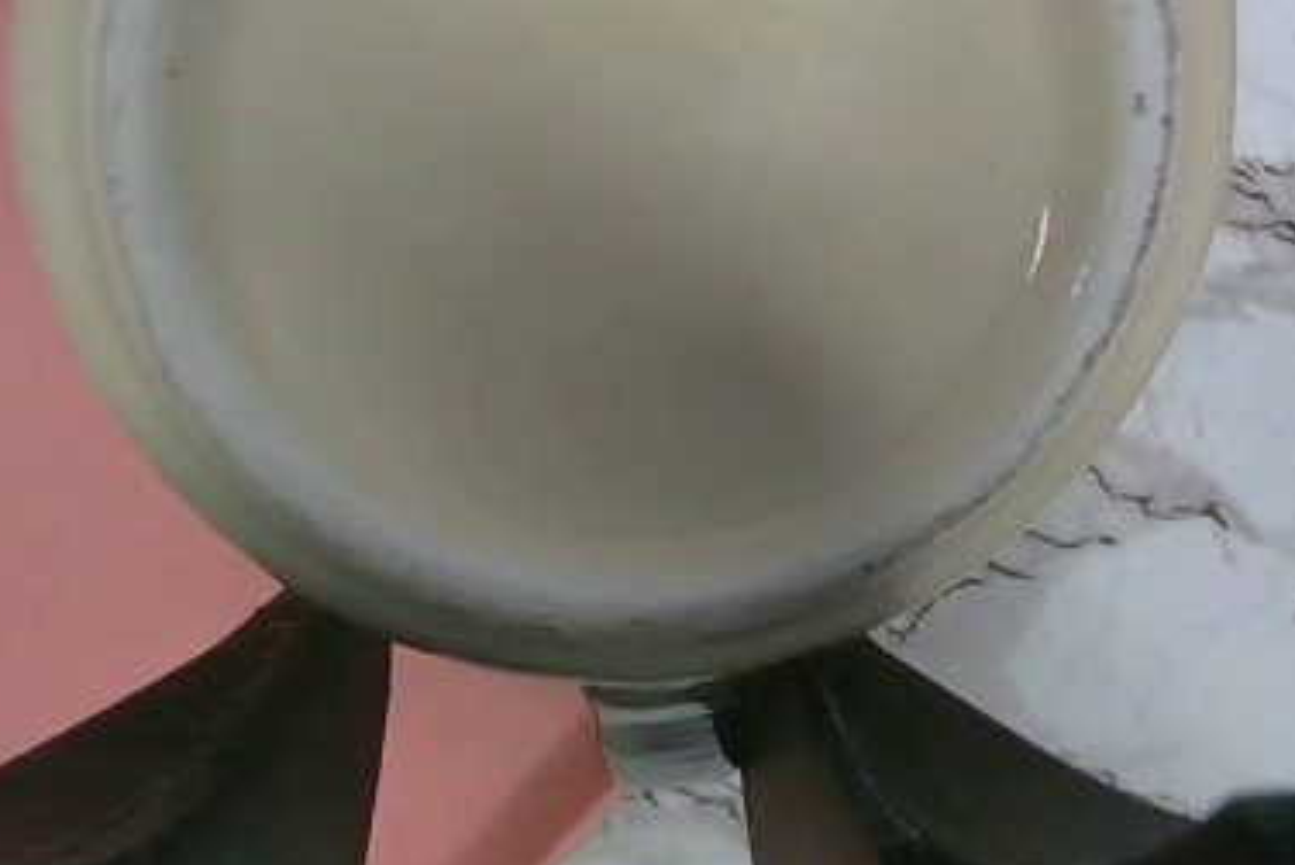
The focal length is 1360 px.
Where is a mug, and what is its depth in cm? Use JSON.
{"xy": [621, 18], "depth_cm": 8.6}
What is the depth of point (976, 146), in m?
0.089
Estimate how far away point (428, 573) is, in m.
0.094
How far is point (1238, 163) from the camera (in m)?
0.180
